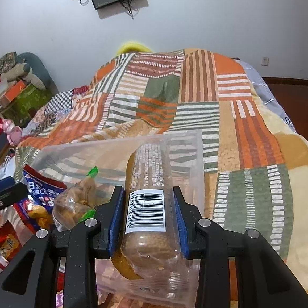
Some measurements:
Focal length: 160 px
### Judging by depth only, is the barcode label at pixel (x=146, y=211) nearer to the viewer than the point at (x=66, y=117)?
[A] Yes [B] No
A

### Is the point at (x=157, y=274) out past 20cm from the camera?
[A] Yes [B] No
B

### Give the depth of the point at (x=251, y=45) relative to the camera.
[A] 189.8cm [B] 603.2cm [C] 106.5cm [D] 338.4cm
C

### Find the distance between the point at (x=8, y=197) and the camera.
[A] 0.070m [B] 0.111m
B

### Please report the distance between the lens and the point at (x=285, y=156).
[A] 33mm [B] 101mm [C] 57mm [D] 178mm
D

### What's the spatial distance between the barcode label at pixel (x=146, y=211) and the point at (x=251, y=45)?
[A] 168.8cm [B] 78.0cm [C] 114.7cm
A

